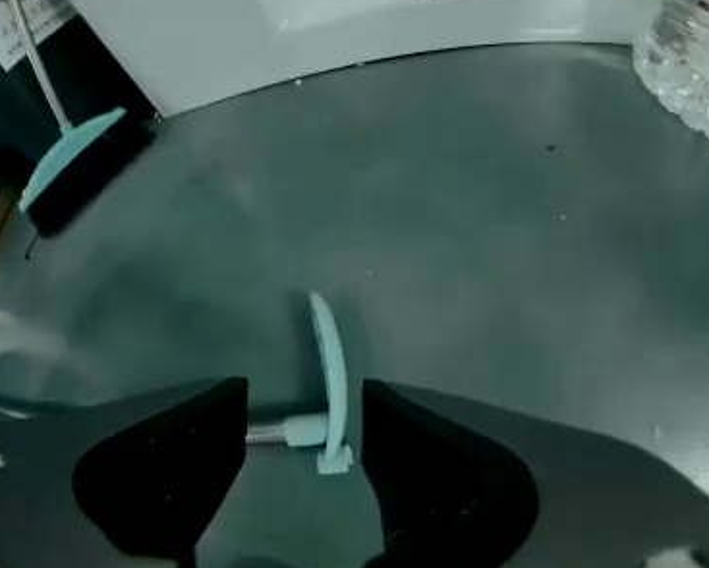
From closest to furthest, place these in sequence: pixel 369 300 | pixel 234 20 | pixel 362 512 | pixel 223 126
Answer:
pixel 362 512
pixel 369 300
pixel 234 20
pixel 223 126

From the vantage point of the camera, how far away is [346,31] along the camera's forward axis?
0.308 metres

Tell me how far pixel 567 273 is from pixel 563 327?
0.043m

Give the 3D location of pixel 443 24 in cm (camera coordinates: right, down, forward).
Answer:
(13.2, -33.6, 29.6)

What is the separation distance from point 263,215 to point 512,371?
258 millimetres

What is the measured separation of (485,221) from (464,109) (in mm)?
154

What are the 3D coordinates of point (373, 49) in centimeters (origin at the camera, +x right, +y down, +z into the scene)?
(3.8, -32.3, 33.2)

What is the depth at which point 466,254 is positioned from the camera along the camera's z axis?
227 millimetres

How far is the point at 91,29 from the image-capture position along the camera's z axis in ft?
0.819

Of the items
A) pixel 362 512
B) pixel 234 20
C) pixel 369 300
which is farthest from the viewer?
pixel 234 20

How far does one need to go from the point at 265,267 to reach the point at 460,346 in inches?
6.90

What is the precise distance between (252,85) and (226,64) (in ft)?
0.170

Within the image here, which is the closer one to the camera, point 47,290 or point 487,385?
point 487,385

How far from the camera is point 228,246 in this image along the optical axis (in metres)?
0.278

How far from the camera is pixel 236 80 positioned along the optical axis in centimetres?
36.2

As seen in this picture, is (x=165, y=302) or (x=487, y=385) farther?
(x=165, y=302)

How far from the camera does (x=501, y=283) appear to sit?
0.213 m

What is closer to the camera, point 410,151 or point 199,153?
point 410,151

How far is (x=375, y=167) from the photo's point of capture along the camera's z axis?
281 mm

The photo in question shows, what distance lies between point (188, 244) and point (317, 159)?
176 mm

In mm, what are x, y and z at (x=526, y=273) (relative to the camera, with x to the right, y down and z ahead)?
(131, -6, 212)

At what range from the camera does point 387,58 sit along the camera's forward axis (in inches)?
13.95

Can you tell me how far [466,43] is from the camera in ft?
1.046
